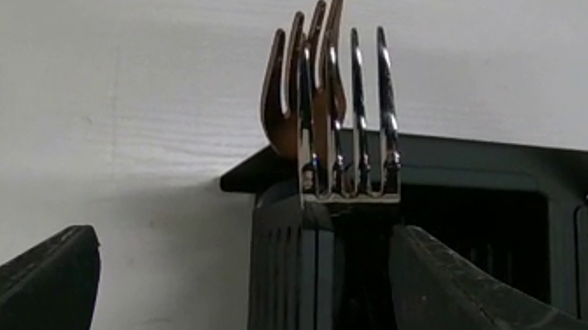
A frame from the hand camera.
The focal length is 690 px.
Would the claim 'the black caddy at pixel (566, 254) sits to the left of the copper fork at pixel (291, 89) from the camera's view' be a mistake?
yes
If the image were flipped so that up becomes down, which side of the copper fork at pixel (291, 89) would the black caddy at pixel (566, 254) be on, left or right?
right
If rows were numbered upward starting from the bottom edge, which of the silver fork at pixel (352, 199) or the copper fork at pixel (291, 89) would be in a higher-numbered row?
the copper fork
